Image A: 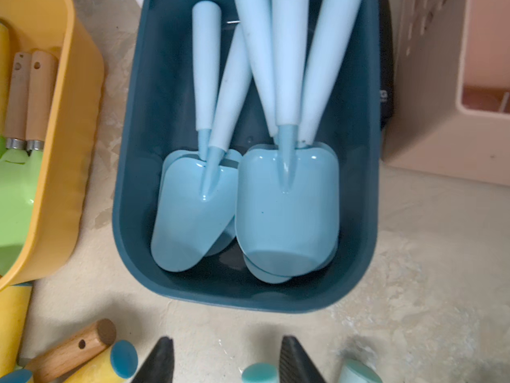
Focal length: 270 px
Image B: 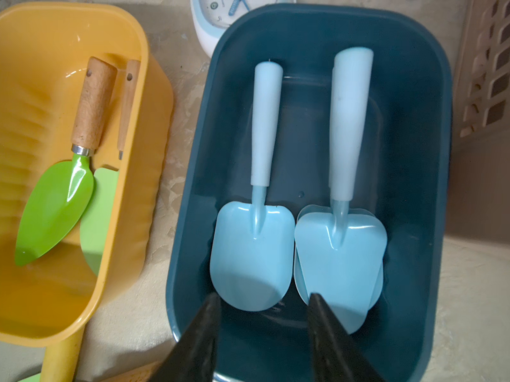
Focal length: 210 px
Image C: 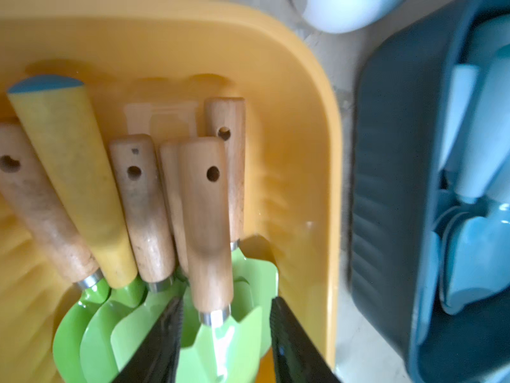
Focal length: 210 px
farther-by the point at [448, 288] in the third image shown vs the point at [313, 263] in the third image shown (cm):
9
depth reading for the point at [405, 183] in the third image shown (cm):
13
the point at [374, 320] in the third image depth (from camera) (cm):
18
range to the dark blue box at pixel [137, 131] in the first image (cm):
19
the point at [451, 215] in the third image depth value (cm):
20
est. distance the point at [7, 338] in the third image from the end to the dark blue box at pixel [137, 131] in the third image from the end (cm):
19
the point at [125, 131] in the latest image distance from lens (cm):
11
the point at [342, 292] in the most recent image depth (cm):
21
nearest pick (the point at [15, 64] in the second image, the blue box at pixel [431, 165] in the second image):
blue box at pixel [431, 165] in the second image
